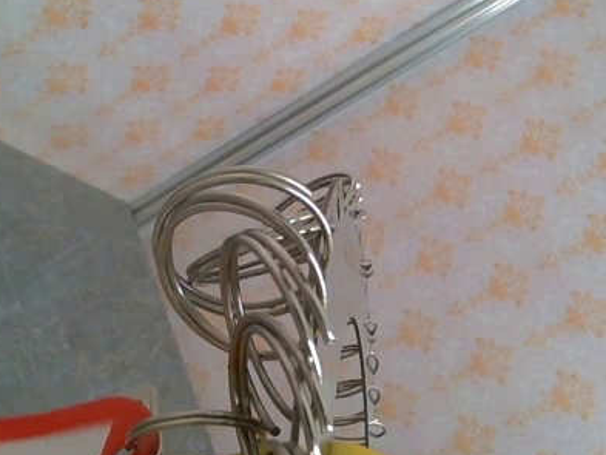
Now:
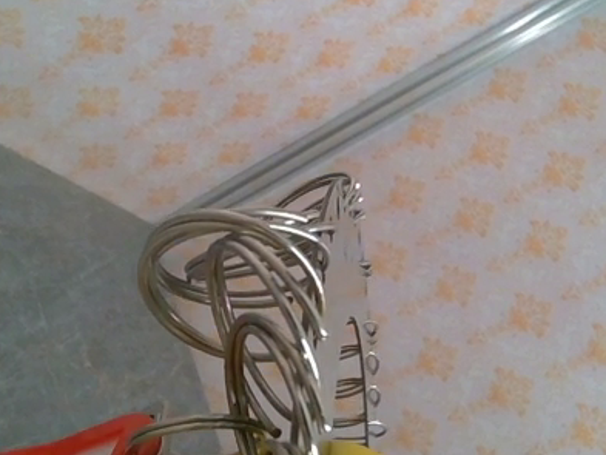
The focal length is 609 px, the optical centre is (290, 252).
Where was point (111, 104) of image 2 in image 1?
[80, 80]
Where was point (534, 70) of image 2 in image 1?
[510, 37]
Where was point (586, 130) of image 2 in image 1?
[563, 97]
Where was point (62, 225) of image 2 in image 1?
[34, 207]
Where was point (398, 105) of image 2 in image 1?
[374, 76]
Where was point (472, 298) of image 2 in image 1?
[452, 269]
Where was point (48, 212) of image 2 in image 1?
[19, 193]
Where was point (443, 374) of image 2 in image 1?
[424, 345]
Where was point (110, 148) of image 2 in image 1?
[81, 127]
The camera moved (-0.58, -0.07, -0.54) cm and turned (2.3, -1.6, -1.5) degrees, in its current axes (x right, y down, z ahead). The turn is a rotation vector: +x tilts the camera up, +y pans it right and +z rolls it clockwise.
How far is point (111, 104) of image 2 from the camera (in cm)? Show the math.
Match in image 1: (80, 80)
Lens distortion: small
Without the rotation = (80, 80) rotated by (-2.3, 1.6, 1.5) degrees = (105, 102)
Parallax in x = 105 − 111 = -6 px, too small to triangulate
Estimated depth ≈ 67.8 cm
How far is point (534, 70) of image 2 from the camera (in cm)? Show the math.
Match in image 1: (510, 37)
Lens distortion: small
Without the rotation = (510, 37) rotated by (-2.3, 1.6, 1.5) degrees = (532, 68)
Parallax in x = 532 − 534 = -2 px, too small to triangulate
Estimated depth ≈ 79.6 cm
